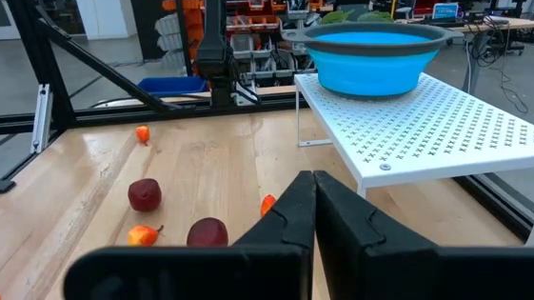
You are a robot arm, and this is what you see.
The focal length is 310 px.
In terms of the image's left and right, which way does the fruit at (145, 190) go to reach the blue colander at (371, 56)?
A) left
B) right
Answer: B) right
Which is it in the photo: is the blue colander at (371, 56) up or down from the fruit at (145, 190)?
A) up
B) down
Answer: A) up
Is the fruit at (145, 190) too wide for the fingers, given they open to 4 inches?
A) Yes
B) No
Answer: B) No
